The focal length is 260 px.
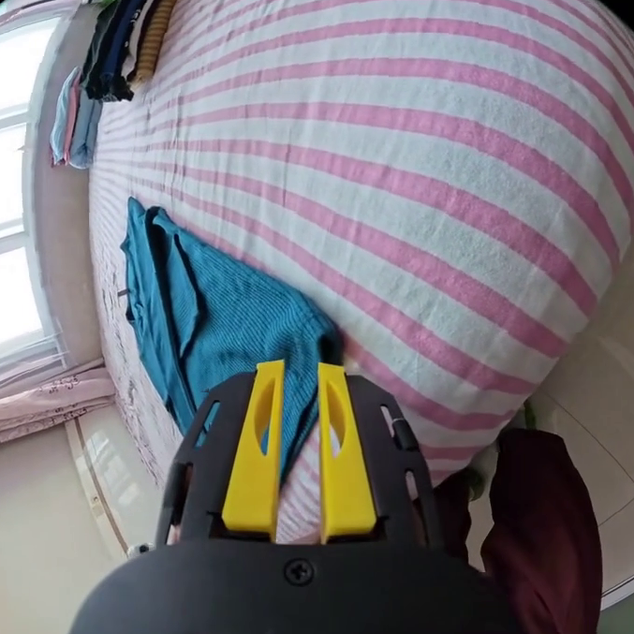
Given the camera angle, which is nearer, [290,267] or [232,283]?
[290,267]

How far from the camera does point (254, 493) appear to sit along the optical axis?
58 mm

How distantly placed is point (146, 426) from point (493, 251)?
1438 millimetres

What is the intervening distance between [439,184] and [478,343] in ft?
0.270

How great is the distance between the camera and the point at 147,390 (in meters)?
0.806

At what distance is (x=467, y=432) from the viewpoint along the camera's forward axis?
153 millimetres

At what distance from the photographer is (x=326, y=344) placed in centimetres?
18.7

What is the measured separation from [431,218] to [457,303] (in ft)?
0.146

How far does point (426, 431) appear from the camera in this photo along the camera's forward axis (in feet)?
0.498

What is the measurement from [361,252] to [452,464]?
0.571 feet

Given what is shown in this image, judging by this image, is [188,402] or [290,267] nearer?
[290,267]

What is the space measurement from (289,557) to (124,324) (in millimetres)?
1060

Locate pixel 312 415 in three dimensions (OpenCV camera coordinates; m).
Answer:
(-0.003, 0.082, 0.211)

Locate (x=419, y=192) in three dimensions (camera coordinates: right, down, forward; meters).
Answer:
(0.052, -0.066, 0.126)

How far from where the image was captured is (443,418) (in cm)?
14.5

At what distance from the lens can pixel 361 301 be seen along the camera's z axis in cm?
16.5

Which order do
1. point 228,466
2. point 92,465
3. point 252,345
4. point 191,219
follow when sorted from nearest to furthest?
point 228,466
point 252,345
point 191,219
point 92,465

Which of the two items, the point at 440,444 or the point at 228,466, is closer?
the point at 228,466

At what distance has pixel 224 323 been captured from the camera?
0.971 feet

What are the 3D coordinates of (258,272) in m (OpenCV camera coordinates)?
(-0.051, -0.040, 0.231)

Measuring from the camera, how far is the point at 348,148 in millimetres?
151

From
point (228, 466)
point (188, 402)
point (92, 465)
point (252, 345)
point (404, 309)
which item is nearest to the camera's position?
point (228, 466)

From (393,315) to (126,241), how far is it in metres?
0.688
